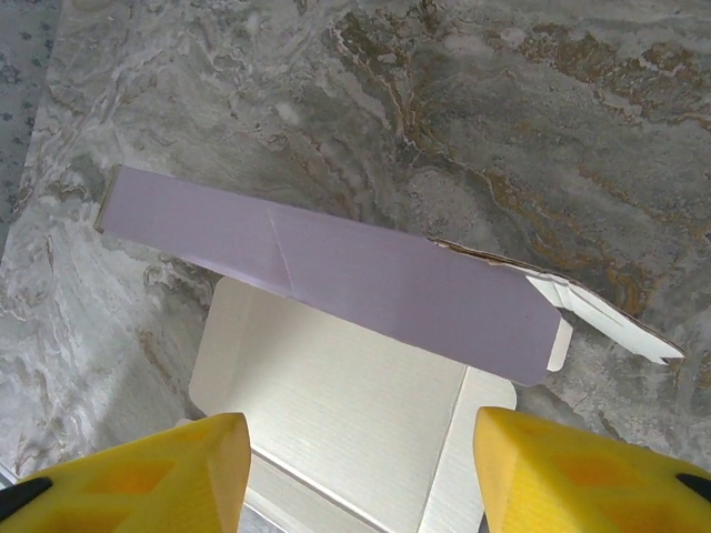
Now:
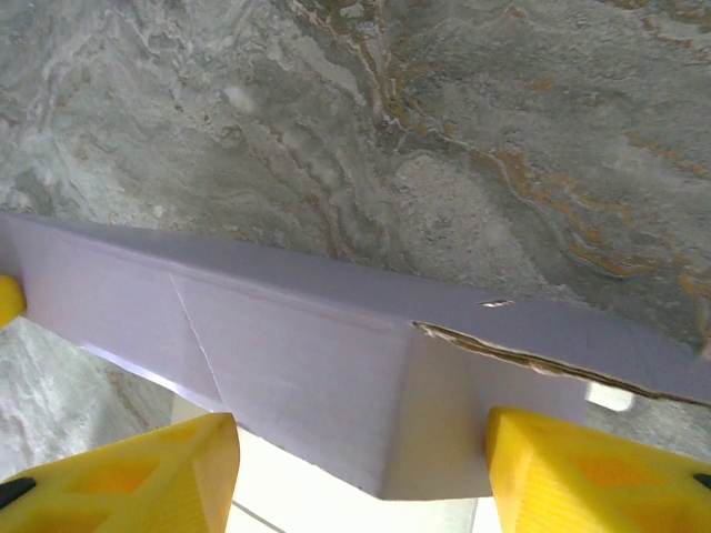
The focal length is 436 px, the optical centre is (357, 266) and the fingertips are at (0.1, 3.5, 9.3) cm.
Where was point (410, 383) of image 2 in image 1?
[423, 272]
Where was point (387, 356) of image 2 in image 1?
[409, 256]
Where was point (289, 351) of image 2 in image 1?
[350, 258]
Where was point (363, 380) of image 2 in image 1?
[395, 271]
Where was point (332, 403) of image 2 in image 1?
[371, 284]
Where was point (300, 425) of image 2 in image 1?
[347, 298]
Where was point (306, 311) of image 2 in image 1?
[363, 234]
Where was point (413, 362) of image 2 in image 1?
[426, 260]
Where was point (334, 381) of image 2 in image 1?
[377, 273]
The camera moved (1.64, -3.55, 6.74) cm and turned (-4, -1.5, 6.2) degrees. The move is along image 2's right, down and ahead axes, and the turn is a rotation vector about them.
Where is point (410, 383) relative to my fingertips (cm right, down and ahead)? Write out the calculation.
In image 1: (423, 272)
Lens distortion: small
With the camera's turn undone = (423, 272) rotated by (4, 1.5, -6.2) degrees = (433, 234)
Shift in y = 234 - 383 = -149 px
Pixels from centre = 234 - 266 = -32 px
Depth = (focal length * move down - pixels from centre * move ahead) / shift = (436 * (-3.55) - (-32) * 6.74) / (-149) = (-1547.8 - (-215.68)) / (-149) = -1332.12 / (-149) = 8.9 cm
Right of the camera = (x - centre x) * depth / focal length = (410 - 357) * 8.9 / 436 = 1.1 cm
Down from the camera = (y - centre y) * depth / focal length = (383 - 266) * 8.9 / 436 = 2.4 cm
From the fingertips = (right, down, depth) - fingertips = (1.1, 2.4, 8.9) - (0.1, 3.5, 9.3) = (1.0, -1.1, -0.4) cm
Between the fingers? maybe
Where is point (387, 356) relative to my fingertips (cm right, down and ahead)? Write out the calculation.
In image 1: (409, 256)
Lens distortion: small
With the camera's turn undone = (409, 256) rotated by (4, 1.5, -6.2) degrees = (418, 219)
Shift in y = 219 - 356 = -137 px
Pixels from centre = 219 - 266 = -47 px
Depth = (focal length * move down - pixels from centre * move ahead) / shift = (436 * (-3.55) - (-47) * 6.74) / (-137) = (-1547.8 - (-316.78)) / (-137) = -1231.02 / (-137) = 9.0 cm
Right of the camera = (x - centre x) * depth / focal length = (387 - 357) * 9.0 / 436 = 0.6 cm
Down from the camera = (y - centre y) * depth / focal length = (356 - 266) * 9.0 / 436 = 1.9 cm
From the fingertips = (right, down, depth) - fingertips = (0.6, 1.9, 9.0) - (0.1, 3.5, 9.3) = (0.5, -1.6, -0.3) cm
Between the fingers? maybe
